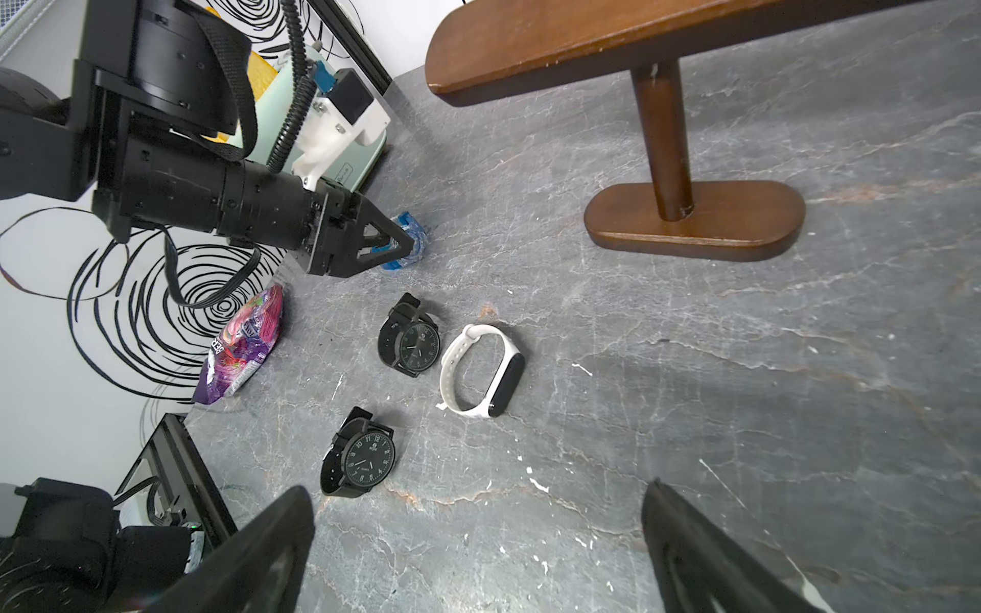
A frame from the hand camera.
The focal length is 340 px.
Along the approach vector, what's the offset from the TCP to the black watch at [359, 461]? 12.0 centimeters.
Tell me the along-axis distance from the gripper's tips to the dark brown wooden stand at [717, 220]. 14.7 centimeters.
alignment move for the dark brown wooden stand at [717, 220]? Right 14.2 centimeters, up 3.8 centimeters.
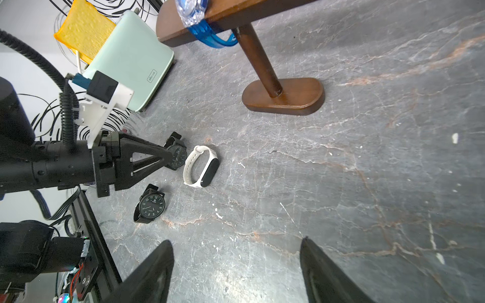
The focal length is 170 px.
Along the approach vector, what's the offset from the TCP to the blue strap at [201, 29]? 12.4 centimeters.
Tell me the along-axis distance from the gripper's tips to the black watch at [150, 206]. 15.6 centimeters.
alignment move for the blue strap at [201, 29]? Left 3.5 centimeters, up 11.1 centimeters.
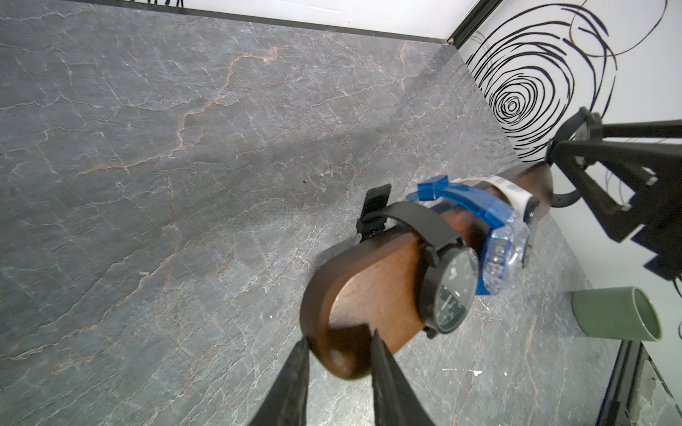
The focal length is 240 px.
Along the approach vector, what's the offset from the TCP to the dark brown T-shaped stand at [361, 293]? 0.7 centimeters.
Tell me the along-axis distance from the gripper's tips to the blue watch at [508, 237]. 4.0 centimeters.
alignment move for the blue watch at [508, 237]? Right 8.5 centimeters, up 2.5 centimeters.
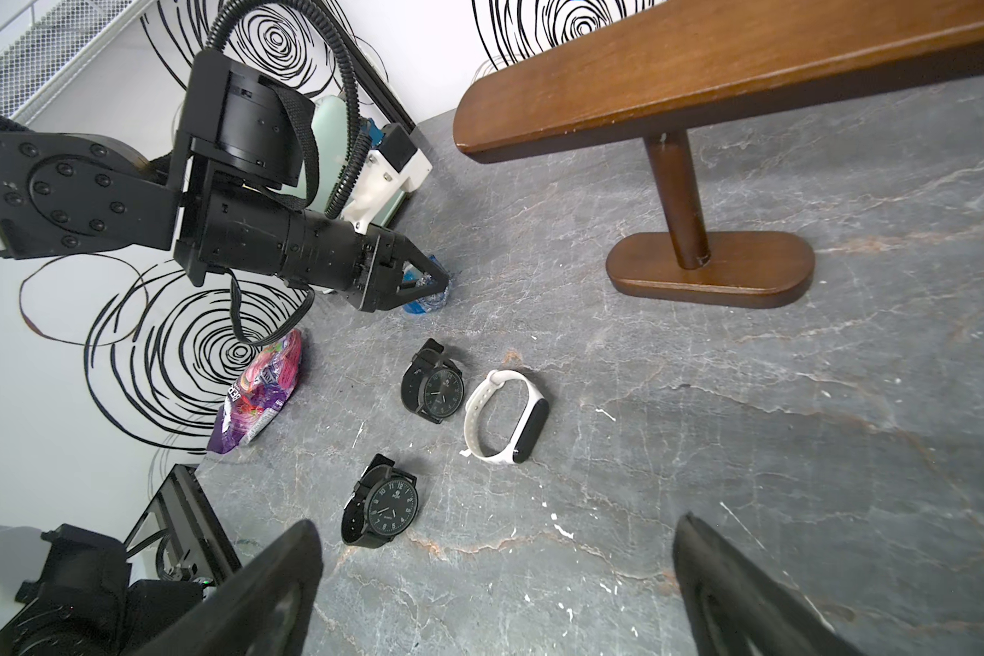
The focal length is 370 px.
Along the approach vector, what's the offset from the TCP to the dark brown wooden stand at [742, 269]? 15.8 centimeters.
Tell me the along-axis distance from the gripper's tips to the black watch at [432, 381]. 18.9 centimeters.
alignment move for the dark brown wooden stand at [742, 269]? Right 14.9 centimeters, up 1.6 centimeters.
